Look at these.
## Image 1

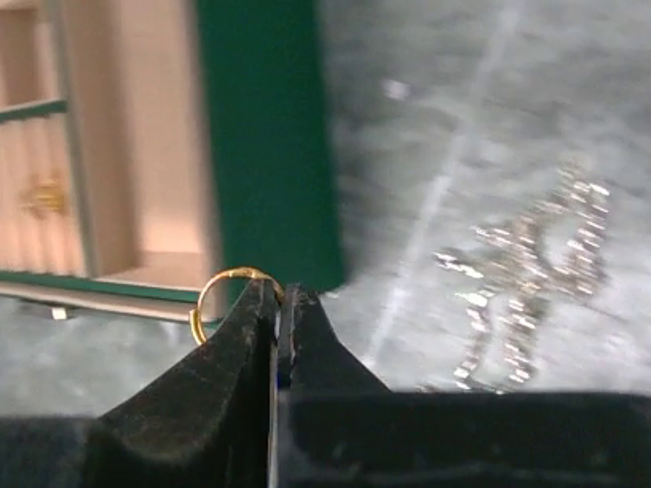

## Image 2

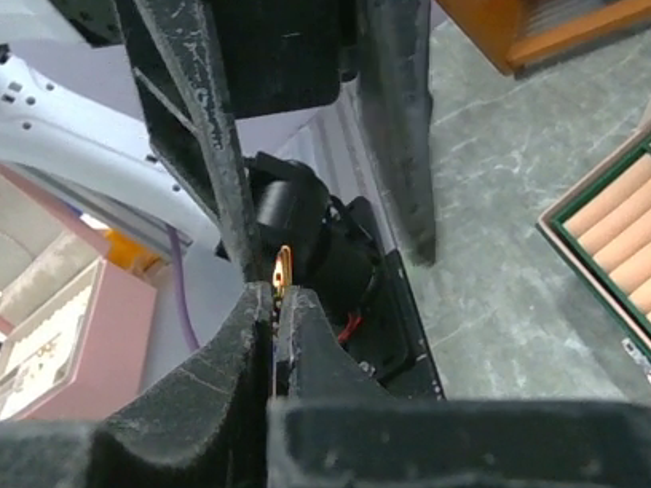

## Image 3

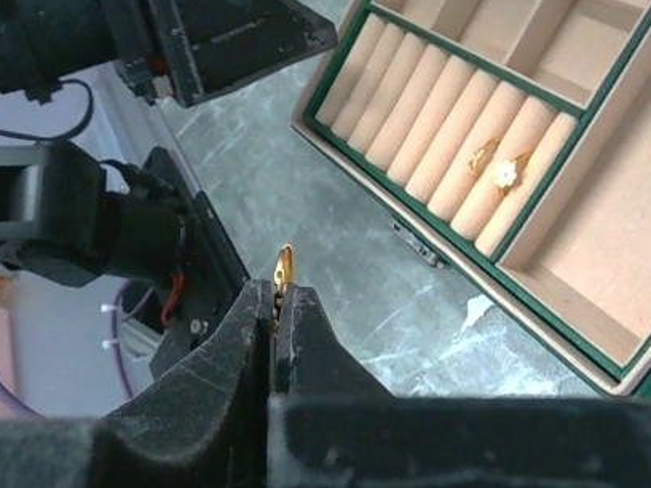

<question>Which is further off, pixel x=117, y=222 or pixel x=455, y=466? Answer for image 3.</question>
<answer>pixel x=117, y=222</answer>
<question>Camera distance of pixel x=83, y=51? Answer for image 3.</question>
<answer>roughly 29.6 cm</answer>
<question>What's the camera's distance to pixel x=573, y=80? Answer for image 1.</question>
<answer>roughly 19.3 cm</answer>
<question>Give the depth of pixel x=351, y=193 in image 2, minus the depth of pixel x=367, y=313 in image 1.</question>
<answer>43.3 cm</answer>
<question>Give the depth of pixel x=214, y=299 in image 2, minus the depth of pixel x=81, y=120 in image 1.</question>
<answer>52.3 cm</answer>
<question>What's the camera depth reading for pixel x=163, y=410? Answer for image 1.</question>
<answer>roughly 7.9 cm</answer>
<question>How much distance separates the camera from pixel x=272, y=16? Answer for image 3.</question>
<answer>roughly 31.2 cm</answer>
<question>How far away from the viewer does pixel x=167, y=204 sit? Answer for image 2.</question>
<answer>roughly 49.1 cm</answer>
